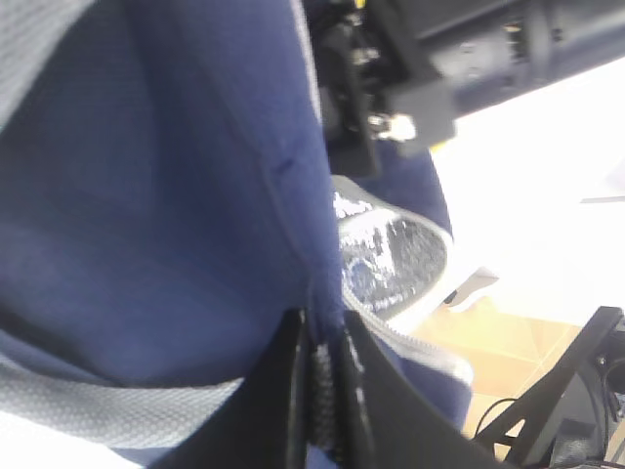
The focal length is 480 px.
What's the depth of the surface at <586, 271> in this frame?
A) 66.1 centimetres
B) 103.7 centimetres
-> B
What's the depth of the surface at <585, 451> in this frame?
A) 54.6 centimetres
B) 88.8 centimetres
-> A
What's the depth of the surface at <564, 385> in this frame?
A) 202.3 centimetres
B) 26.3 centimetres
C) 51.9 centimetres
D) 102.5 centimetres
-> C
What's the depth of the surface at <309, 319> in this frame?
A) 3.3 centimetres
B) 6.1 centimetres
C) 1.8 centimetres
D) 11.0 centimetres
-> D
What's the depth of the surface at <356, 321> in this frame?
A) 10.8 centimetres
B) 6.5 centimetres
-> A
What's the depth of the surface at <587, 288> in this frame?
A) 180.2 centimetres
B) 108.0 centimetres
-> B
